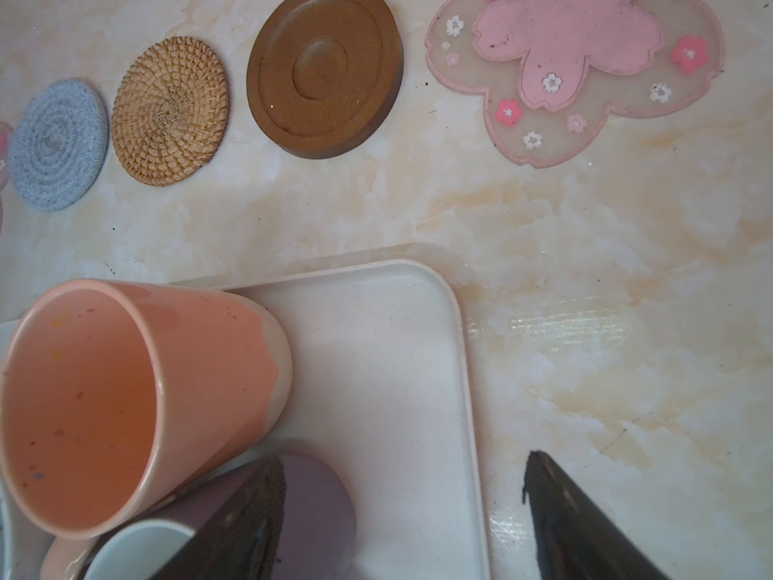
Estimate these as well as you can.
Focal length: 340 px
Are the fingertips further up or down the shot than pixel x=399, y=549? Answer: up
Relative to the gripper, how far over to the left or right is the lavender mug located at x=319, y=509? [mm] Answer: 40 millimeters left
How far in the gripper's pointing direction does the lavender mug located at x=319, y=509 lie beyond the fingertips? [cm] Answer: approximately 3.8 centimeters
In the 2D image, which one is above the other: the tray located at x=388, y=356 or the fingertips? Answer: the tray located at x=388, y=356
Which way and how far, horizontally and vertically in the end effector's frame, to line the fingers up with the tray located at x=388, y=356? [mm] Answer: 9 millimeters left, 34 millimeters down
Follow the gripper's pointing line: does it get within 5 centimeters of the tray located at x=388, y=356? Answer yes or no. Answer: yes
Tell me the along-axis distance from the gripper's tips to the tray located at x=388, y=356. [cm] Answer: approximately 9.5 centimeters
